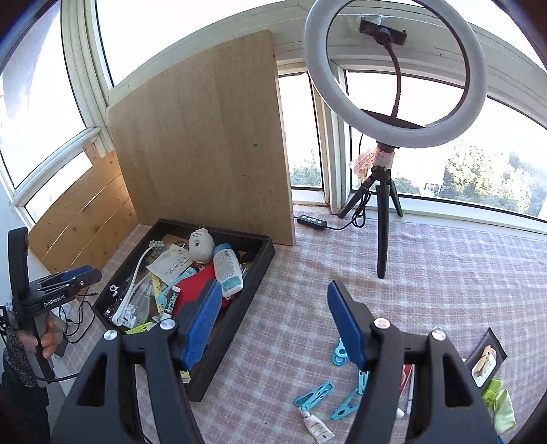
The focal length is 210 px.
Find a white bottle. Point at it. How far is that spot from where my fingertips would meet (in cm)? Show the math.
Where the fingertips would meet: at (275, 285), depth ≈ 12.9 cm
White bottle: at (225, 259), depth ≈ 37.5 cm
Ahead = object depth - fingertip depth = 37.5 - 12.9 = 24.6 cm
Right of the fingertips ≈ -9.1 cm
Down from the fingertips ≈ 2.2 cm
Total distance = √(ahead² + right² + down²) = √(24.6² + (-9.1)² + 2.2²) = 26.3 cm
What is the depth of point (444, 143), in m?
0.201
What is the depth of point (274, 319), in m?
0.326
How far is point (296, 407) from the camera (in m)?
0.211
